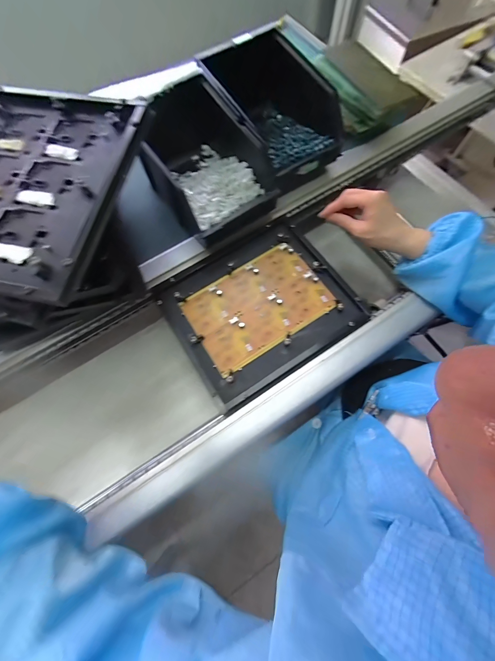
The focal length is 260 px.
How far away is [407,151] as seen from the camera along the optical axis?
54.0 cm

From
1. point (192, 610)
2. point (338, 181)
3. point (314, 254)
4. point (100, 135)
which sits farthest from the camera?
point (338, 181)

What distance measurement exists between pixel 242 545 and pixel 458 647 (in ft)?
3.339

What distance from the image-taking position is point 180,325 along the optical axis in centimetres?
40.6

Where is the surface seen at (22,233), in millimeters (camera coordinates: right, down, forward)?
(-237, -102, 275)

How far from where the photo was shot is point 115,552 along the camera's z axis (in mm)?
285

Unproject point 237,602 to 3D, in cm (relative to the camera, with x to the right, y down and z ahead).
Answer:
(-3.0, 83.7, 80.2)

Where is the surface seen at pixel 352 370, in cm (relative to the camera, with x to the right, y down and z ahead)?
(15.0, 5.7, 37.2)

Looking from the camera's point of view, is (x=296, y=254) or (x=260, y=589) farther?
(x=260, y=589)

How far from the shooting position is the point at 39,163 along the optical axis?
30.6 cm

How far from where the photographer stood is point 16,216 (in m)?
0.282

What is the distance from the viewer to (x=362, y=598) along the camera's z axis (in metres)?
0.153

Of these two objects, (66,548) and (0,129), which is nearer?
(66,548)

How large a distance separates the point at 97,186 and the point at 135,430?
1.270ft

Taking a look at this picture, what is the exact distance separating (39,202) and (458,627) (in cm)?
46.2

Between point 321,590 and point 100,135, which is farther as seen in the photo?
point 100,135

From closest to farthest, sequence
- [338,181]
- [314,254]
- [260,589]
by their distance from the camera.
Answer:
1. [314,254]
2. [338,181]
3. [260,589]

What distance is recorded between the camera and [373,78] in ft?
1.873

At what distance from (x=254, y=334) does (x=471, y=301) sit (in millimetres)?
311

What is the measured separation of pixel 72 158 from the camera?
30.5cm

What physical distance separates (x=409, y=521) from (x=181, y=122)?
66.9 centimetres

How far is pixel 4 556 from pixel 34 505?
0.132ft

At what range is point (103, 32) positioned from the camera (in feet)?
2.596
